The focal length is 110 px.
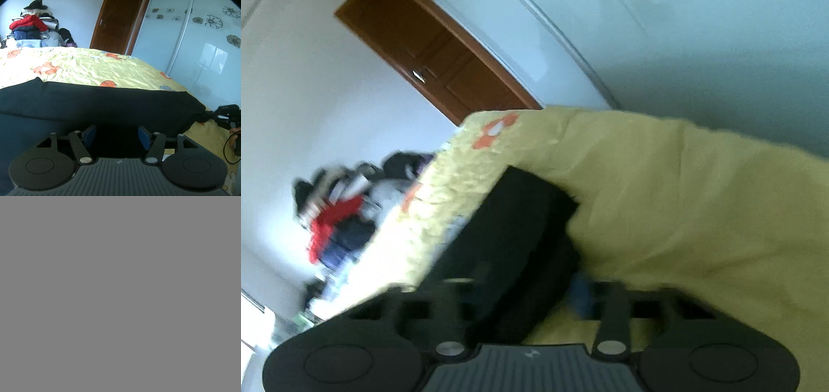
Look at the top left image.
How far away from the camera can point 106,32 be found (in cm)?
206.7

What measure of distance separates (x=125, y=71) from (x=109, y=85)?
0.17 meters

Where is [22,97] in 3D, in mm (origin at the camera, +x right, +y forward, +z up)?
(-156, 131, 6)

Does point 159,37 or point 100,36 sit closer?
point 159,37

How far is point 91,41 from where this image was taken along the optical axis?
2.10m

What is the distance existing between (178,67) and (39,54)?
1009 mm

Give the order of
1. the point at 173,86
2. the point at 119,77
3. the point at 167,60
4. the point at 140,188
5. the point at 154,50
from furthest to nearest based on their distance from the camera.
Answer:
the point at 154,50 > the point at 167,60 > the point at 173,86 > the point at 119,77 > the point at 140,188

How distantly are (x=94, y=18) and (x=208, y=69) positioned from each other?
2.23 meters

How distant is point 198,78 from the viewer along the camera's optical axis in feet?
2.28

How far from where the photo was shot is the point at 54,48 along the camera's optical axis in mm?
499

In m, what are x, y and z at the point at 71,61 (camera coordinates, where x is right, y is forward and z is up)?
(-0.175, 0.369, 0.147)

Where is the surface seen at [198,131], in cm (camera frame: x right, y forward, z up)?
(20.6, 22.9, -7.7)

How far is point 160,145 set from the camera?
0.249 feet

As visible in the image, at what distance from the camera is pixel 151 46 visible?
3.806 feet

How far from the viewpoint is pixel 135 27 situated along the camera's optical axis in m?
1.34

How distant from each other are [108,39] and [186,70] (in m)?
1.94

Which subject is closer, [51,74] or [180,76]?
[51,74]

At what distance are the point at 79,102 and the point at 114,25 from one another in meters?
2.47

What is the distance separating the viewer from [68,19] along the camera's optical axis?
1.58 metres

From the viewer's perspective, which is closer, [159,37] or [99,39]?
[159,37]

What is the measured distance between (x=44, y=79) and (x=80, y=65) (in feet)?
0.54

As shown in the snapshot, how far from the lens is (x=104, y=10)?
67.89 inches

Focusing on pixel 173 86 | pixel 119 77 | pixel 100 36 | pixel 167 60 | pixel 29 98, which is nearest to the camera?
pixel 29 98
